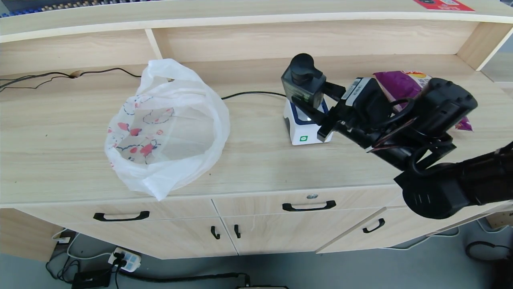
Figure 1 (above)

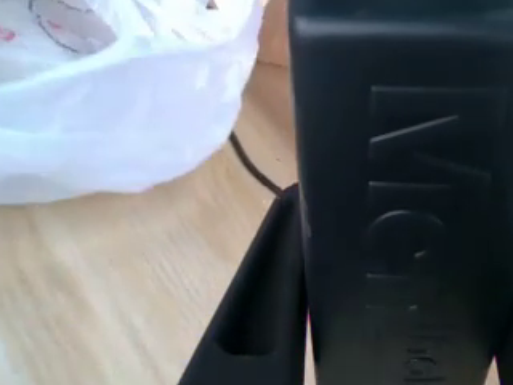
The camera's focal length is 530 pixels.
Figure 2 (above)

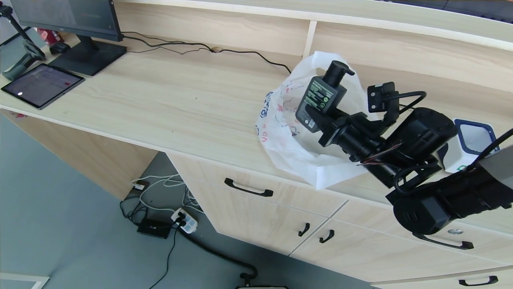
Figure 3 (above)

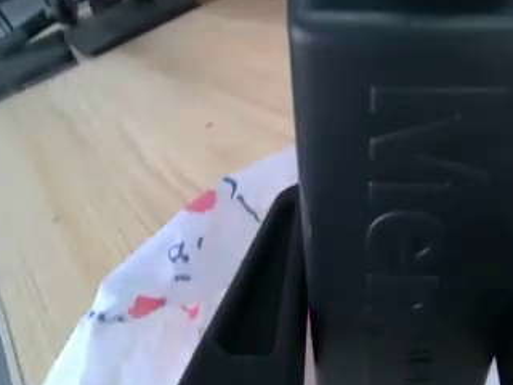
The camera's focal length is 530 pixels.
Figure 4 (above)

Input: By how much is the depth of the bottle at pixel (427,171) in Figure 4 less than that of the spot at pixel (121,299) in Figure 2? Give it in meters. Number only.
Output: 0.196
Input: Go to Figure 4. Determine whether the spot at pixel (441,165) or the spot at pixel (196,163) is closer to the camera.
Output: spot at pixel (441,165)
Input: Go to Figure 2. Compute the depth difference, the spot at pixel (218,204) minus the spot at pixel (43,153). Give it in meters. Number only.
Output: 0.097
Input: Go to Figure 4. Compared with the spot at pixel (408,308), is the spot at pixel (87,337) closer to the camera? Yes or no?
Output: No.
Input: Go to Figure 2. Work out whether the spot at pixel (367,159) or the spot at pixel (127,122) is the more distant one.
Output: spot at pixel (127,122)
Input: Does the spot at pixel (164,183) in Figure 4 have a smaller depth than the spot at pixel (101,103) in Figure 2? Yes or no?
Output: No.
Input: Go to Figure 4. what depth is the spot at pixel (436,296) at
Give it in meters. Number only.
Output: 0.081
